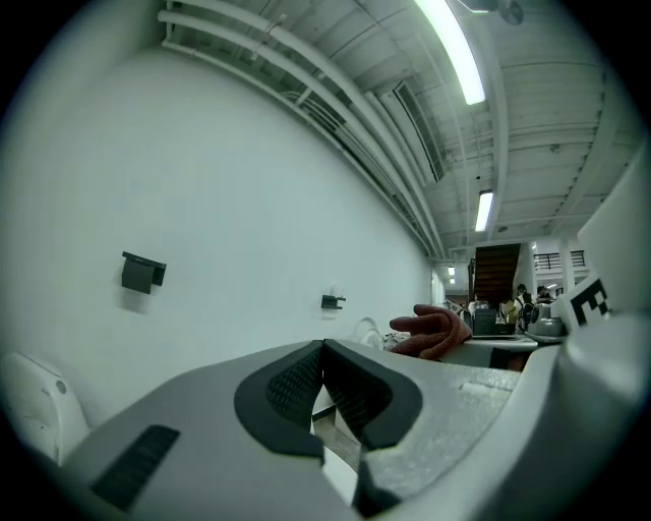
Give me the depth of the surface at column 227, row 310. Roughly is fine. Approx. 689 millimetres
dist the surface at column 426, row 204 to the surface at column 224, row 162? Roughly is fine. Approx. 2461 millimetres
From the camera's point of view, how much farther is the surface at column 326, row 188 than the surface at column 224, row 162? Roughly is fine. Approx. 546 millimetres
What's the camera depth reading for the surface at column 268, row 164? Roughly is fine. Approx. 895 millimetres
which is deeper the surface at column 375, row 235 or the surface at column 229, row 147 The surface at column 375, row 235
